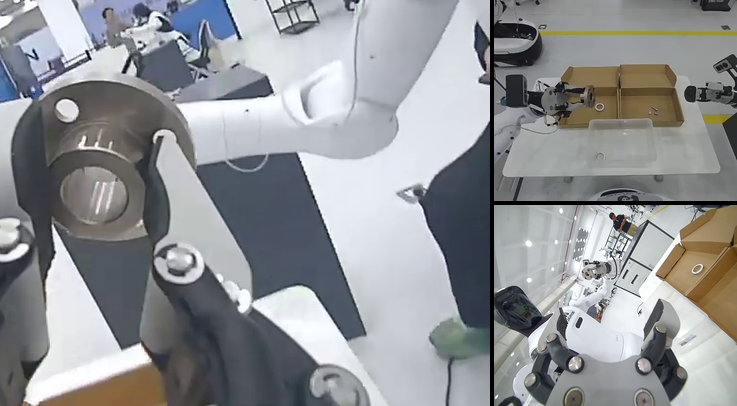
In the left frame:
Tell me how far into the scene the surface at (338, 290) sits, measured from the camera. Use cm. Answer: 156.7
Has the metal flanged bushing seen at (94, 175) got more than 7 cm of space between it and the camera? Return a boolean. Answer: True
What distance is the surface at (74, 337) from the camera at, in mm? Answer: 2090
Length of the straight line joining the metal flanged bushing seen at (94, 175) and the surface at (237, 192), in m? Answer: 1.222
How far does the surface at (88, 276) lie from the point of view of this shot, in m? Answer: 1.395
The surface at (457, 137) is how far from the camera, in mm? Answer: 2681
